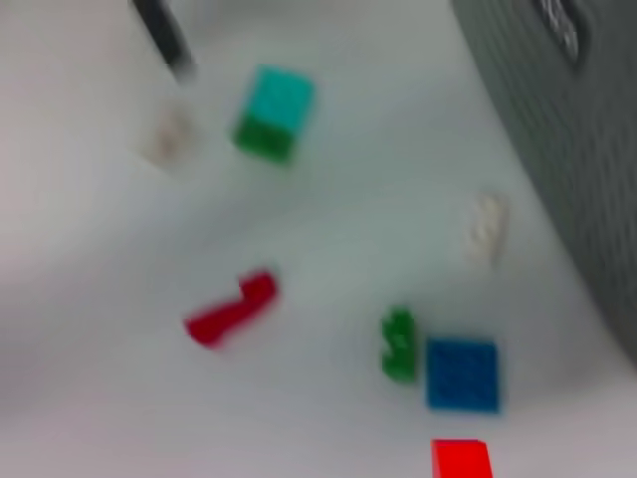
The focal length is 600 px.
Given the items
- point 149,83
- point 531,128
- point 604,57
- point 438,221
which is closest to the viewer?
point 604,57

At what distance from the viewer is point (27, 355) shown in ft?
1.058

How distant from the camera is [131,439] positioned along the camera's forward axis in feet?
0.980

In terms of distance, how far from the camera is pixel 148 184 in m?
0.347

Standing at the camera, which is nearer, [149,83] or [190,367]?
[190,367]

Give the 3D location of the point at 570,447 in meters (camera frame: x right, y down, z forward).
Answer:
(0.109, 0.091, 0.269)

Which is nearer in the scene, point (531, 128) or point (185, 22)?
point (531, 128)

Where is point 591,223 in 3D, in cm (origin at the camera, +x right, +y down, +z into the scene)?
(11.0, -0.8, 25.0)

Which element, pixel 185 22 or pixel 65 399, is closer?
pixel 65 399

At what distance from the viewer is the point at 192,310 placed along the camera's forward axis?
0.317 m

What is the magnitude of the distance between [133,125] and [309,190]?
117 mm

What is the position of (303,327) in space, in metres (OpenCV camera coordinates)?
(-0.011, 0.043, 0.306)

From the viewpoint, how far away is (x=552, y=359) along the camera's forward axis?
0.283 metres

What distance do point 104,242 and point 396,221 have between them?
0.535ft

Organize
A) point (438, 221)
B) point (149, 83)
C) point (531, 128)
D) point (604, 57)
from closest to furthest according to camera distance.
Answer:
point (604, 57) → point (531, 128) → point (438, 221) → point (149, 83)

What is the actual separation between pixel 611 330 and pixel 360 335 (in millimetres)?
117

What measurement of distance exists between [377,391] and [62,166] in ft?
0.744

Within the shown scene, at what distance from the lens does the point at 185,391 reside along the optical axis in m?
0.303

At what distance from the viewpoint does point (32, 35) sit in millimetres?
399

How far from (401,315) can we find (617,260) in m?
0.096

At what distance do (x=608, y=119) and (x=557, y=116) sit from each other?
36mm

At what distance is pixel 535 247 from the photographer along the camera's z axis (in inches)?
11.90

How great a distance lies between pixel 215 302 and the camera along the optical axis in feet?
1.040
